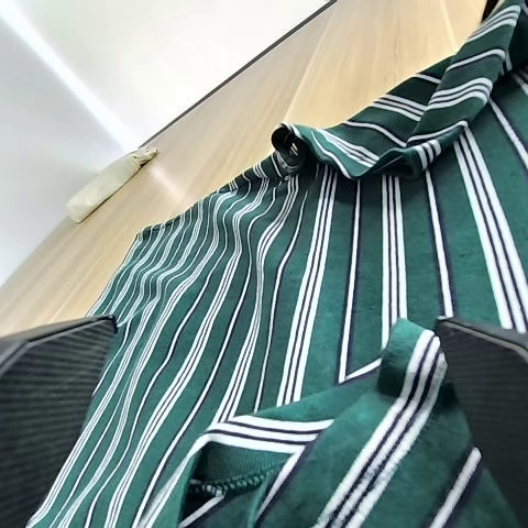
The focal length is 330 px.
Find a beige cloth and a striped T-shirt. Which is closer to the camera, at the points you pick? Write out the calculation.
Beige cloth: pixel (113, 176), depth ≈ 69.0 cm
Striped T-shirt: pixel (275, 393), depth ≈ 14.5 cm
Comparison: 14.5 < 69.0
Closer to the camera: striped T-shirt
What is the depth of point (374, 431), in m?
0.106
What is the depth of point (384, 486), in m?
0.097
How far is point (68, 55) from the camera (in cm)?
75.7
